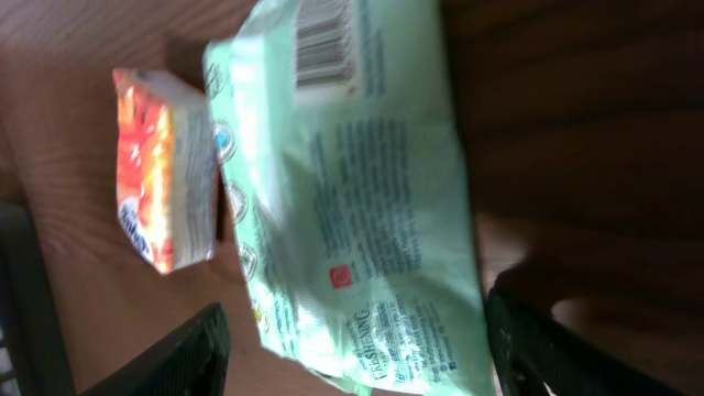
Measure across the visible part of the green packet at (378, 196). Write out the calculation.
Actual size: about 6.5 cm
Edges: (234, 218), (466, 184)
Apparent size = sqrt((466 - 234)^2 + (218 - 184)^2) = 234 px
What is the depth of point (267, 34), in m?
0.085
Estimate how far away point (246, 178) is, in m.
0.098
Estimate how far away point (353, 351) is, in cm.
9.4
